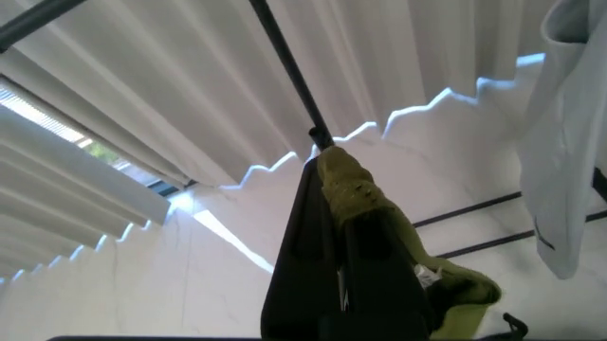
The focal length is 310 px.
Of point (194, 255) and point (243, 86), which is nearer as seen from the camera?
point (243, 86)

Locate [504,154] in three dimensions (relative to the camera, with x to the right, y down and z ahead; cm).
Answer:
(79.9, -6.9, 121.0)

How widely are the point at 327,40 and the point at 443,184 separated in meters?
0.739

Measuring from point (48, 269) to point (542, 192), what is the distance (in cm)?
262.1

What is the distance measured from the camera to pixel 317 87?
1.339m

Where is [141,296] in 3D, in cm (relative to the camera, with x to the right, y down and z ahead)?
(-82.9, 64.3, 156.2)

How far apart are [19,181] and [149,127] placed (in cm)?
77.9

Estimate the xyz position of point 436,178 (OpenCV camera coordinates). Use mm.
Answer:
(557, 27, 1274)

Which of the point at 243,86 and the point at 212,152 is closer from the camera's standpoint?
the point at 243,86

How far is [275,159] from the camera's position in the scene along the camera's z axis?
1.660m

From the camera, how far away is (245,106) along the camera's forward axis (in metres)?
1.369

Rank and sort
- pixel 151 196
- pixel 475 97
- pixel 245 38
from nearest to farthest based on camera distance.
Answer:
pixel 245 38 < pixel 475 97 < pixel 151 196

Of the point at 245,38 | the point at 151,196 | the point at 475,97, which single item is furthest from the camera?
the point at 151,196

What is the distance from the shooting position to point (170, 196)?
187.8cm

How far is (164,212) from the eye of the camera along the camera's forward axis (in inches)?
71.56

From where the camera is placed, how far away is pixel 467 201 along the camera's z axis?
1173 mm

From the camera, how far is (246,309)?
1.296 m

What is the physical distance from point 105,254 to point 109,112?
1.017m

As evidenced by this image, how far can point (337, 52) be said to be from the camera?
4.051 ft

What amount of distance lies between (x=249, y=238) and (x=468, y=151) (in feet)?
3.456

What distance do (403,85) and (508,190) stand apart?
0.616 m

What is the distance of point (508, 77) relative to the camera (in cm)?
133.6

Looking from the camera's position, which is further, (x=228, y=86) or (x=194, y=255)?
(x=194, y=255)
